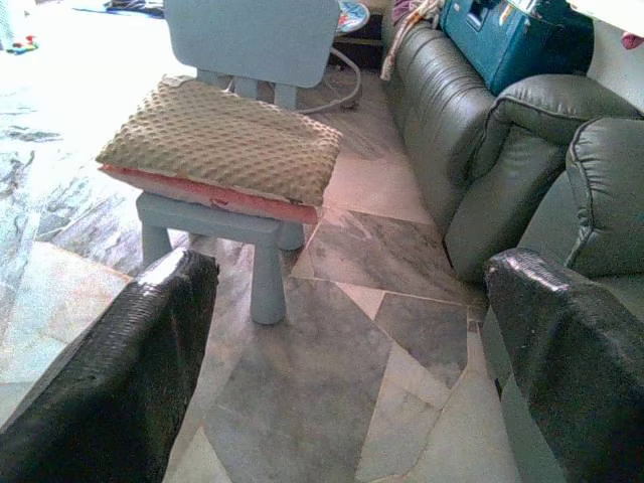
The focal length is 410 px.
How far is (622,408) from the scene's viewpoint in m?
0.06

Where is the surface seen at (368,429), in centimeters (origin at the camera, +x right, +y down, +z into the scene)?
(9.0, 41.1, 84.7)

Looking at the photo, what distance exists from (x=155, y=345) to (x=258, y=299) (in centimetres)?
91.0

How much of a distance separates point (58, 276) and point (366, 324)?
78.0 cm

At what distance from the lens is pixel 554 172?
788 millimetres

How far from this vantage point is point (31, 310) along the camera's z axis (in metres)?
0.95

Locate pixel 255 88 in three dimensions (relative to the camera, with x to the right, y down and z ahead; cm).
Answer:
(-15.7, -32.0, 93.2)

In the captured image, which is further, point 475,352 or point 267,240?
point 475,352

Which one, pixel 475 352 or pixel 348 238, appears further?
pixel 348 238

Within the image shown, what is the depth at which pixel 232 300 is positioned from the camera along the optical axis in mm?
1036

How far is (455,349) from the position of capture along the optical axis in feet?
3.33

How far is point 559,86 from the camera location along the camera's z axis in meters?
0.80

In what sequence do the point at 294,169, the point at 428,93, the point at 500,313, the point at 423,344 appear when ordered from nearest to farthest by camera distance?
the point at 500,313 → the point at 294,169 → the point at 423,344 → the point at 428,93

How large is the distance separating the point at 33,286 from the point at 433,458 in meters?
0.99

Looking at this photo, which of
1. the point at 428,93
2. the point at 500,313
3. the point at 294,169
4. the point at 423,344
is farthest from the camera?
the point at 428,93

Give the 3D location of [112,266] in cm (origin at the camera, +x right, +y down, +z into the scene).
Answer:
(-55.4, 9.4, 107.0)

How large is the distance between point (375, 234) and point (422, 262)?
0.17m

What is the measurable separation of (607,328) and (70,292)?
1148mm

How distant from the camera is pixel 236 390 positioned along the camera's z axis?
87.0 cm

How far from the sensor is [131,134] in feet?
2.57

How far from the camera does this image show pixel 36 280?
1.01m

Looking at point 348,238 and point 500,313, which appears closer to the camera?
point 500,313

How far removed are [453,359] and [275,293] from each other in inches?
18.07
